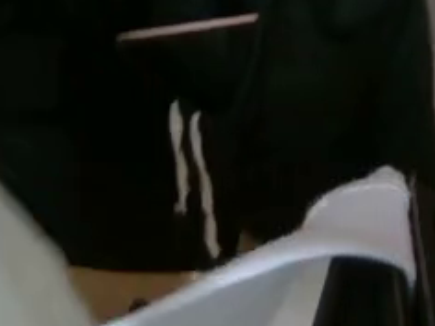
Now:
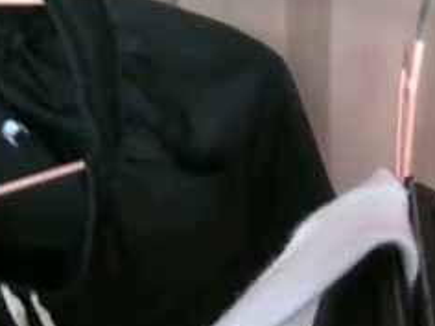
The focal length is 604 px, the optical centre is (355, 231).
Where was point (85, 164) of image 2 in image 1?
[257, 18]
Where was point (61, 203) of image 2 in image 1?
[224, 48]
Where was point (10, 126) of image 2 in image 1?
out of view
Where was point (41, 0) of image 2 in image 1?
out of view
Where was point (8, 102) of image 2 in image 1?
out of view
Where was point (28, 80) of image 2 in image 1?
out of view
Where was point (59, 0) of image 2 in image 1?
out of view
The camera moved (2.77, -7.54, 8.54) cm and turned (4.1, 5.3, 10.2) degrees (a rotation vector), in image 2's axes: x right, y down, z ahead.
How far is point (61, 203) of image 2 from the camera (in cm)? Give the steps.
Same point in image 1: (224, 48)
Lens distortion: small
With the camera's turn undone = (224, 48) rotated by (-4.1, -5.3, -10.2) degrees = (140, 121)
Disparity in y = 121 - 203 = -82 px
Pixels from centre = 121 - 231 = -110 px
Depth = (focal length × move down - pixels from centre × move ahead) / disparity = (604 × (-7.54) - (-110) × 8.54) / (-82) = (-4554.16 - (-939.4)) / (-82) = -3614.76 / (-82) = 44.1 cm
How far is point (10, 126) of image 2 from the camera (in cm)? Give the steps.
Same point in image 1: out of view, so can't triangulate
Estimated depth ≈ 41.4 cm
